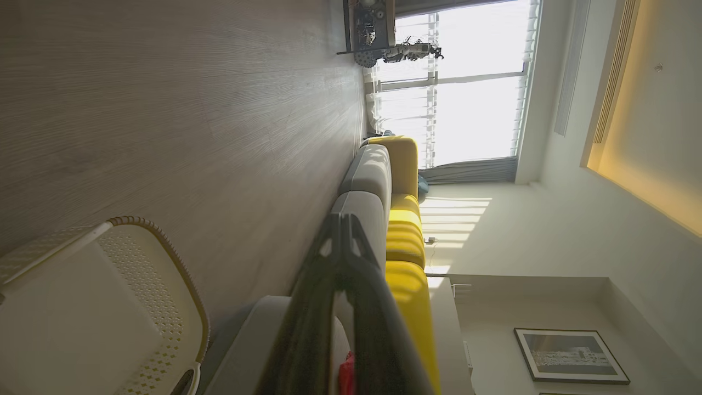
[request] does the camera sit more than 2 m from the point at 488,241
Return a boolean.
[reply] true
[request] How much distance separates the camera from the point at 580,344, in meters? Digits only.
[reply] 2.03
[request] Tell me the distance between the camera and the point at 474,52. [meters] Digits only.
[reply] 3.51
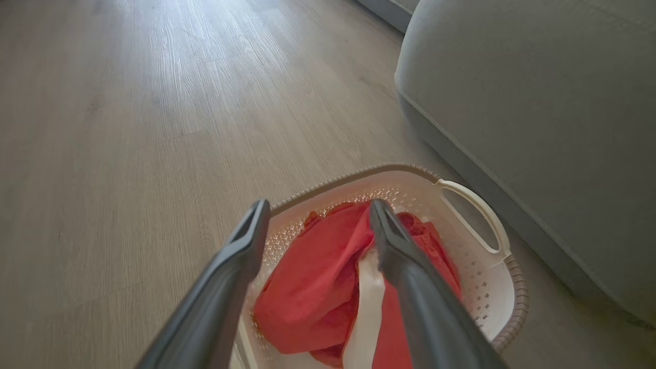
[request] does the camera sit more than 0.4 m from the point at 545,67
Return a boolean.
[reply] false
[request] How much distance separates the camera from the point at 179,153, in meters? Digits only.
[reply] 0.56
[request] Tell me the distance between the camera and the point at 252,141. [meters] Digits only.
[reply] 0.58
